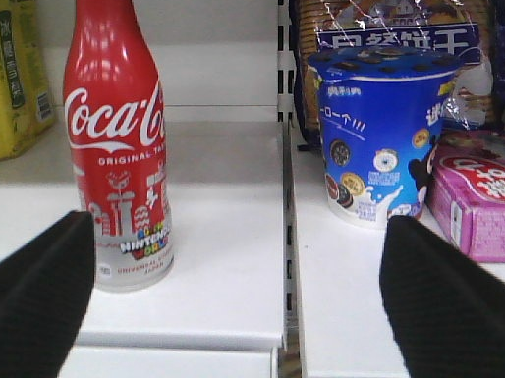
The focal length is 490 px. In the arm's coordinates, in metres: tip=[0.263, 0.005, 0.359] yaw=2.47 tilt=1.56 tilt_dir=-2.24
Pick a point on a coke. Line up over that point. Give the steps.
Coke: pixel (111, 92)
Going straight down, the gripper lands: below the image
Offset right in the image ~ -0.064 m
Offset up in the image ~ 0.129 m
Image right, in the arm's axes = (cos(yaw), sin(yaw)) = (cos(2.47), sin(2.47)) = (-0.783, 0.622)
Image up, in the arm's axes = (-sin(yaw), cos(yaw)) = (-0.622, -0.783)
Move = offset right * image right + offset up * image up = -0.064 * (-0.783, 0.622) + 0.129 * (-0.622, -0.783) = (-0.030, -0.141) m
Target = tip + move = (0.263, 0.005) + (-0.030, -0.141) = (0.233, -0.136) m
Length of the move = sqrt((-0.030)**2 + (-0.141)**2) = 0.144 m
Lined up already (within 0.02 m)? 0.144 >= 0.02, so no
